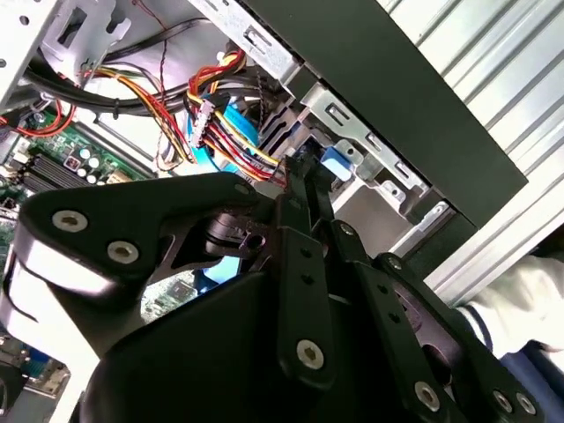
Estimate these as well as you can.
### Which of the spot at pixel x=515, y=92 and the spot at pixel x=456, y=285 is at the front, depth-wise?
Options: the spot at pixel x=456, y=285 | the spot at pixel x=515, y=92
the spot at pixel x=515, y=92

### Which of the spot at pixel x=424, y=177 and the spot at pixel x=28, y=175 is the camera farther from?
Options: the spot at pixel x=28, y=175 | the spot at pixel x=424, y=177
the spot at pixel x=28, y=175

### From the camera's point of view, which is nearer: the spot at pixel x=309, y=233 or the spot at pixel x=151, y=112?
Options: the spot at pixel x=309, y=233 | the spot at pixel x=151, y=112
the spot at pixel x=309, y=233

